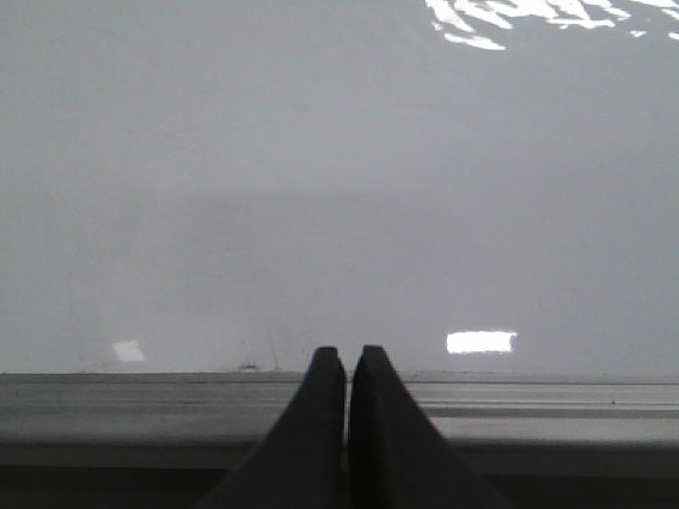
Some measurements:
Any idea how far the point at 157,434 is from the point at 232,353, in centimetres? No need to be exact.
Roughly 3 centimetres in a straight line.

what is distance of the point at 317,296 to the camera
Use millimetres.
It's about 171 millimetres away.

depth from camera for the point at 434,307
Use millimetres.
Close to 167 millimetres.

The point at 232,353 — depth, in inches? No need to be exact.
Maybe 7 inches.

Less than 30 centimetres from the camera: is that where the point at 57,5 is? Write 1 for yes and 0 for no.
1

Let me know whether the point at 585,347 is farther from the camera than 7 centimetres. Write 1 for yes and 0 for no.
1

